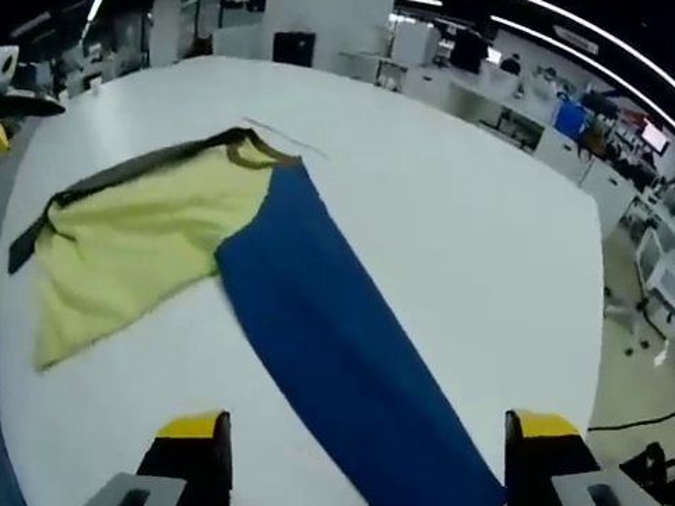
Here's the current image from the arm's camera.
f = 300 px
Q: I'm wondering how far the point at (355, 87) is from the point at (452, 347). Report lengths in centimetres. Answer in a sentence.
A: The straight-line distance between the point at (452, 347) and the point at (355, 87) is 95.9 cm.
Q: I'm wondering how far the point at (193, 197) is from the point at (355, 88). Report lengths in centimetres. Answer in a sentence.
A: The straight-line distance between the point at (355, 88) and the point at (193, 197) is 78.4 cm.
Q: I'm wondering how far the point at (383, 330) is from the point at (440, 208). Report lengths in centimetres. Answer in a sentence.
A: The straight-line distance between the point at (440, 208) and the point at (383, 330) is 22.9 cm.
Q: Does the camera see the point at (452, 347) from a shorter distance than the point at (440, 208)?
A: yes
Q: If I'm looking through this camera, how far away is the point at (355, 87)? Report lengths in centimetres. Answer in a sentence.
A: In camera coordinates, the point at (355, 87) has a depth of 92.3 cm.
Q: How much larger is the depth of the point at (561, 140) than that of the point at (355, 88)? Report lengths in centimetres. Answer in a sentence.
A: The camera's distance to the point at (561, 140) is greater than its distance to the point at (355, 88) by 58.0 cm.
